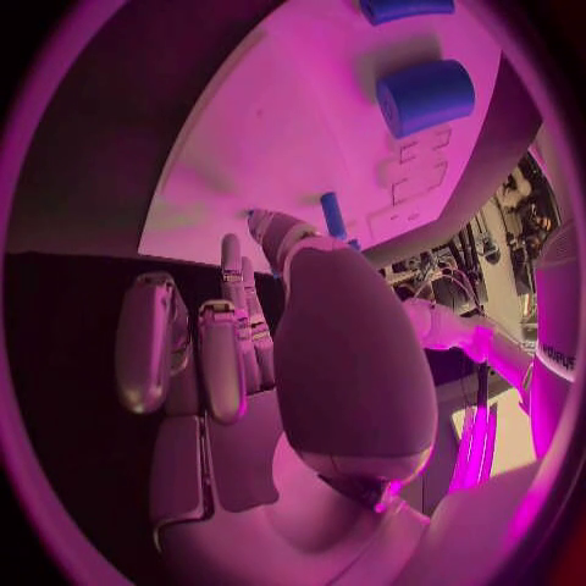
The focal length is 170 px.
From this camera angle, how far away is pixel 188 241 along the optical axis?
0.17m

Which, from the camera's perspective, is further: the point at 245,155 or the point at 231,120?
the point at 245,155

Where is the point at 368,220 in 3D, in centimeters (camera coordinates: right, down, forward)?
(12.1, -8.8, 22.8)

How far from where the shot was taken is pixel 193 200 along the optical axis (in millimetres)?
120

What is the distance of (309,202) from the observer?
16.7 centimetres

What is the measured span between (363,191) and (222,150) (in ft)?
0.49

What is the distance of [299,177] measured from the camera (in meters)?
0.13

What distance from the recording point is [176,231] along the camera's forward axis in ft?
0.48

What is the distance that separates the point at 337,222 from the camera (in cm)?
14.1

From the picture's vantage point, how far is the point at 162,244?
0.511ft

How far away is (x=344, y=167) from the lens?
0.430 feet

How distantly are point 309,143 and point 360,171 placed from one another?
65 mm

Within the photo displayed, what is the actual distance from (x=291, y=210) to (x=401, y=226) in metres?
0.23

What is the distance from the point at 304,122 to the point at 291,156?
0.03 m

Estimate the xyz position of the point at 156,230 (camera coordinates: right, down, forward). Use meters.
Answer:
(-0.133, -0.050, 0.130)

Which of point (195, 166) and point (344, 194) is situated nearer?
point (195, 166)

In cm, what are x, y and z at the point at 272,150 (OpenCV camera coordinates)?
(-1.2, -8.2, 10.3)

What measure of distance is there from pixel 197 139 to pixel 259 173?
0.05 metres

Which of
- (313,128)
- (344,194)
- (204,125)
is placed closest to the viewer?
(204,125)

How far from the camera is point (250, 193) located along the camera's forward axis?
136 mm

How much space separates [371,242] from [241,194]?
28.4 centimetres

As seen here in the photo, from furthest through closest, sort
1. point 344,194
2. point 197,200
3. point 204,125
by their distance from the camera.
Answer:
point 344,194 → point 197,200 → point 204,125

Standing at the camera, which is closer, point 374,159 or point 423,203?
point 374,159
